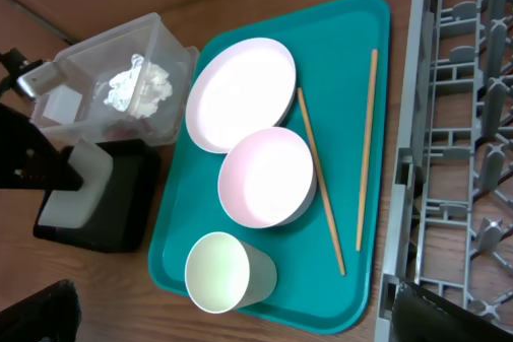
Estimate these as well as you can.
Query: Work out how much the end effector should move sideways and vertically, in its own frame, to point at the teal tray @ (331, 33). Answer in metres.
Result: right 0.129 and up 0.065
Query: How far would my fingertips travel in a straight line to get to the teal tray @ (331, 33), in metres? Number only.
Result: 0.438
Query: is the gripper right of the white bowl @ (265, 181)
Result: No.
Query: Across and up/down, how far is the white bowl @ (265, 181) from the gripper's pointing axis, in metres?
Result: right 0.037 and down 0.101
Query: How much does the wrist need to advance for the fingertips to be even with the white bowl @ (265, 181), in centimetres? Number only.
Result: 29.8
